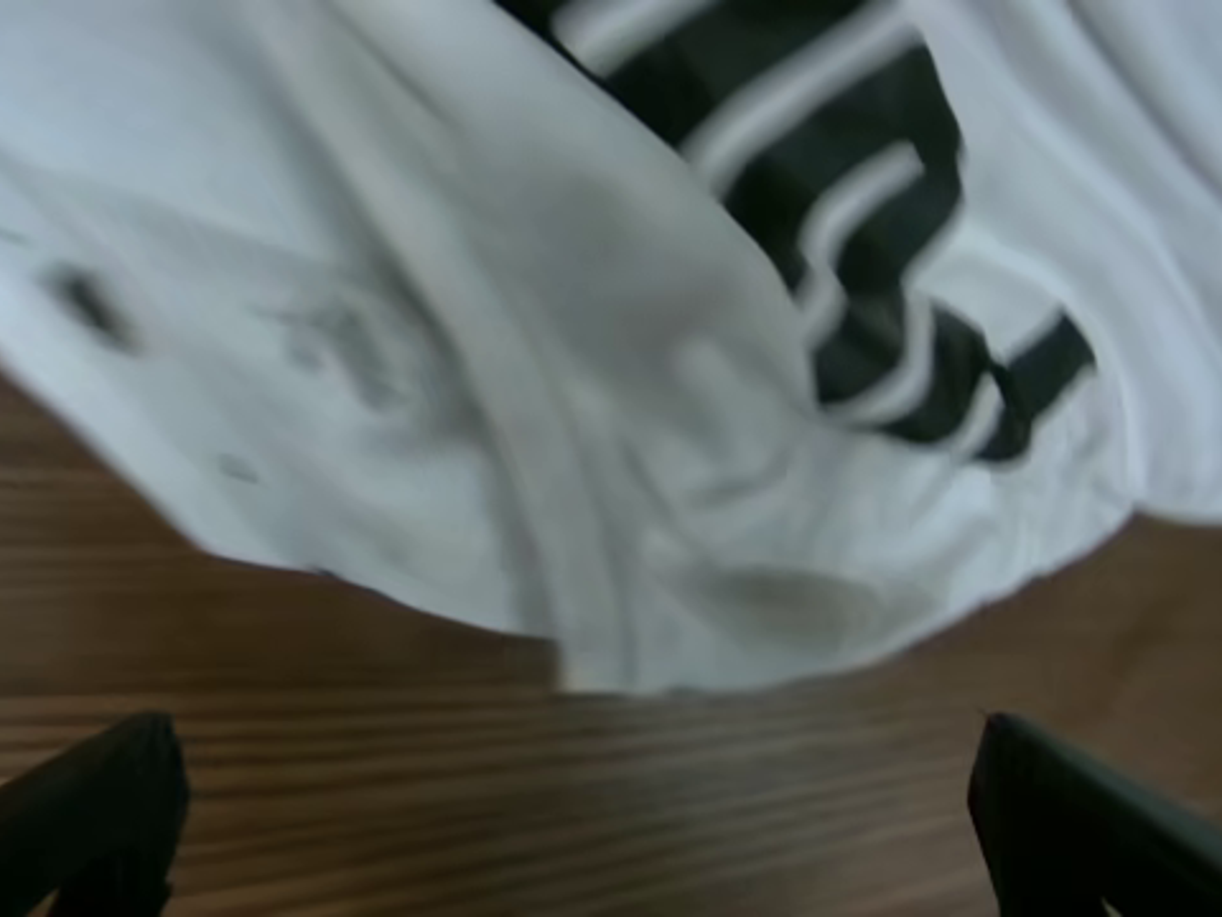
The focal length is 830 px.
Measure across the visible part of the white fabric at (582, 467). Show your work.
Actual size ≈ 12.6 cm
Opposite edges: (582, 80), (582, 689)
Size in pixels = 689 − 80 = 609 px
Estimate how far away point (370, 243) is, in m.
0.134
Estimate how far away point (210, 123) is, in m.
0.118
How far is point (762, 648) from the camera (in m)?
0.211
